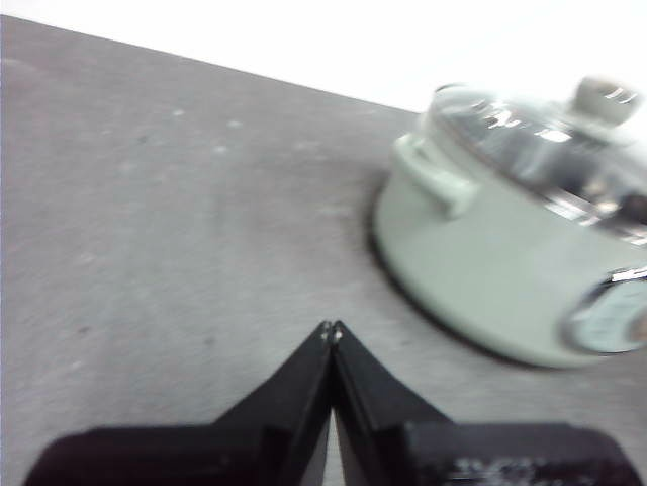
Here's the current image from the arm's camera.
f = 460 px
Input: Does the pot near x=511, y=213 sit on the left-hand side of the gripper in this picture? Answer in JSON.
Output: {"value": false}
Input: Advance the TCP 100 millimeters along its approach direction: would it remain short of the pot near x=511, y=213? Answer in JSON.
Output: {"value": true}
